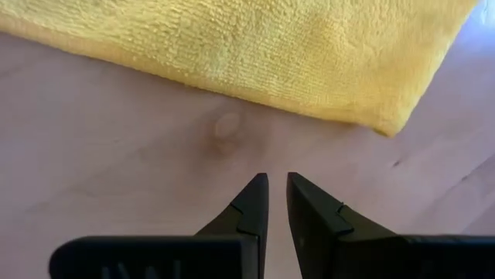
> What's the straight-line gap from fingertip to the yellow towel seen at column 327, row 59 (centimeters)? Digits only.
7.6
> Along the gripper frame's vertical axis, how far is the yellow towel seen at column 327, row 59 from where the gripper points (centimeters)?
up by 5.1
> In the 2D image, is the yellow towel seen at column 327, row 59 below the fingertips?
no
